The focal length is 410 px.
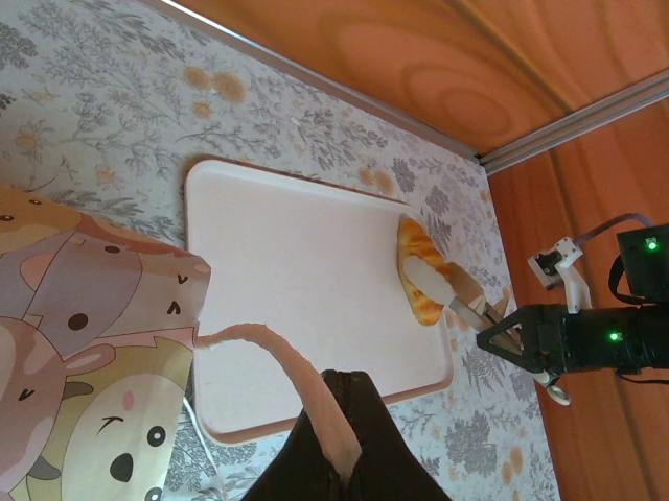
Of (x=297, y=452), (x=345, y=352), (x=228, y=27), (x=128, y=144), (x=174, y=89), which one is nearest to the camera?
(x=297, y=452)

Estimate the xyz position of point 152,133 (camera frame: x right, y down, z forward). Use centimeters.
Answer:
(-17.5, -11.1, 38.8)

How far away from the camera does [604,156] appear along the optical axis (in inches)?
29.97

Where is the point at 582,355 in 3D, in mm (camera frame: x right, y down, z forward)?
(235, 101, 384)

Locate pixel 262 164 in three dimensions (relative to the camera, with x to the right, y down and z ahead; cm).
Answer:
(-8.3, -9.8, 46.8)

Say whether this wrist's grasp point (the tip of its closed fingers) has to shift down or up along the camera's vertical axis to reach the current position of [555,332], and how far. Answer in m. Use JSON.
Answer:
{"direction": "down", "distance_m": 0.046}

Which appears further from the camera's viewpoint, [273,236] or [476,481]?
[476,481]

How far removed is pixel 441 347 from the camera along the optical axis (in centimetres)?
59.1

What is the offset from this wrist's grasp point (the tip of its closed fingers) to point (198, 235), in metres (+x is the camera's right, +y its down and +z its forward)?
(-0.132, -0.046, 0.291)

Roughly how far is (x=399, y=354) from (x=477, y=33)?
466 mm

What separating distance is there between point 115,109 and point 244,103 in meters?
0.148

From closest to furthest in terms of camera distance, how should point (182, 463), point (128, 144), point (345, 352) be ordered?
point (182, 463)
point (128, 144)
point (345, 352)

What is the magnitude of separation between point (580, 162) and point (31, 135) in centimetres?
86.6

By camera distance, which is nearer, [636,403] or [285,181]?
[285,181]

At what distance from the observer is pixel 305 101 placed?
549mm

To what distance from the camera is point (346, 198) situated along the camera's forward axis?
0.544 meters

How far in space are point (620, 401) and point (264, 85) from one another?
2.505 feet

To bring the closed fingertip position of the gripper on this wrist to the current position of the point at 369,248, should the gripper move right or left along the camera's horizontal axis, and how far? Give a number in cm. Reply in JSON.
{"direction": "right", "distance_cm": 4.4}

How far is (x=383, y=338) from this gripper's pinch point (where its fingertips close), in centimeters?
43.0

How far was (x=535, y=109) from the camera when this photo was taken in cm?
77.1

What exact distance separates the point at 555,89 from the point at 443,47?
258 millimetres

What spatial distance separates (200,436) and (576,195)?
30.79 inches

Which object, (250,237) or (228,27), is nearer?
(250,237)

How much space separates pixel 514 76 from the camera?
0.679 metres

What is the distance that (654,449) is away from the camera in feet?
2.142

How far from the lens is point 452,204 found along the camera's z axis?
2.414 ft

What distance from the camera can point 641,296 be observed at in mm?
356
